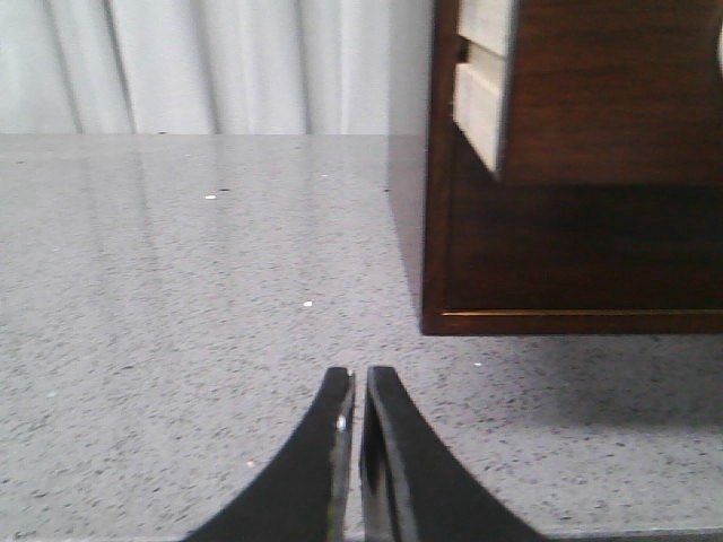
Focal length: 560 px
I need to know which is nearer the camera, the point at 688,395 or the point at 686,106.
The point at 686,106.

Give me the range from the camera to the point at 240,508.
6.6 cm.

What's the distance to the point at 488,104 from the camera position?
18.5 cm.

Depth of the point at 665,464 from the viewer?
21.9 cm.

how far is the point at 688,395 from the point at 347,27 in real life
63.8 cm.

Find the distance between the point at 347,27 and the camera.
75.2 cm.

How far back from the lens is the point at 461,272?
29.1 cm.

